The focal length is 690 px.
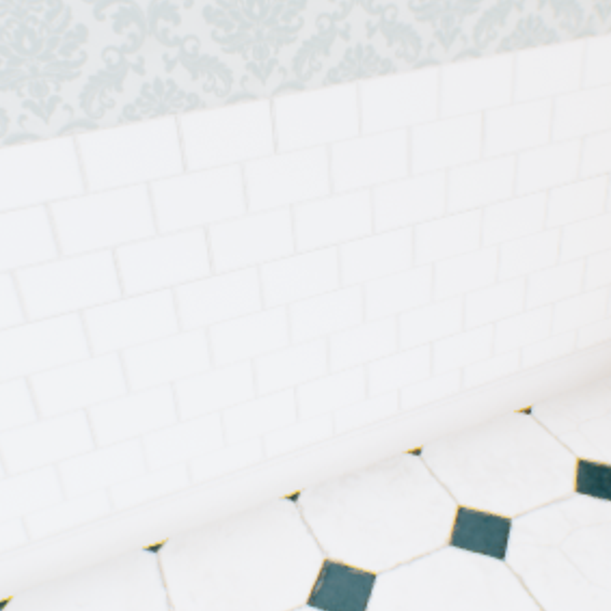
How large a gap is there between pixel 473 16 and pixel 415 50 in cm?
17

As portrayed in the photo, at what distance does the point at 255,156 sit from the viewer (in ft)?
5.08

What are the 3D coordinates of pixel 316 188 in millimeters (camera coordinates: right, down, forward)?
(22, -288, 1655)

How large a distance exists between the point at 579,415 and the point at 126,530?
144 cm

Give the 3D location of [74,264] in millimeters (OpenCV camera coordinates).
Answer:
(-515, -96, 1500)

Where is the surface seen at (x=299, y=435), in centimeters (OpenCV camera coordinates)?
(-2, 36, 202)

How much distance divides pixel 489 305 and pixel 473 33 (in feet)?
2.62

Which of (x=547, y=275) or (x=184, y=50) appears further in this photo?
(x=547, y=275)

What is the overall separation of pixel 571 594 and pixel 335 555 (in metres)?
0.58

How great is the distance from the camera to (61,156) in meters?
1.38

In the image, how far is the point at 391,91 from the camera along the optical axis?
63.4 inches

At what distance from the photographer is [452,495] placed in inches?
81.1

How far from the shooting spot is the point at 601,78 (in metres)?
1.84

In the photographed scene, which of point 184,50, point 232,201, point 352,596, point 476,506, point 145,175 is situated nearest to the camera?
point 184,50

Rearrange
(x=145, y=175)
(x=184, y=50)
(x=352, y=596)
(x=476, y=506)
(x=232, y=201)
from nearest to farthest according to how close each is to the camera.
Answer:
1. (x=184, y=50)
2. (x=145, y=175)
3. (x=232, y=201)
4. (x=352, y=596)
5. (x=476, y=506)

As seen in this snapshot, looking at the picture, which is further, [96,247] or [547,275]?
[547,275]

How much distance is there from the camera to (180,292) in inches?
64.6

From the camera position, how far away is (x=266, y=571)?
1885mm

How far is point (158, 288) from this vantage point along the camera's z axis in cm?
161

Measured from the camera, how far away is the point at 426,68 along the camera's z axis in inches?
63.7

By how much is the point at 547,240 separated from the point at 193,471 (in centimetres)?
120

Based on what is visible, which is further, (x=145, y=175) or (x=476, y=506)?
(x=476, y=506)

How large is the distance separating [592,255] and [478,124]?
66cm
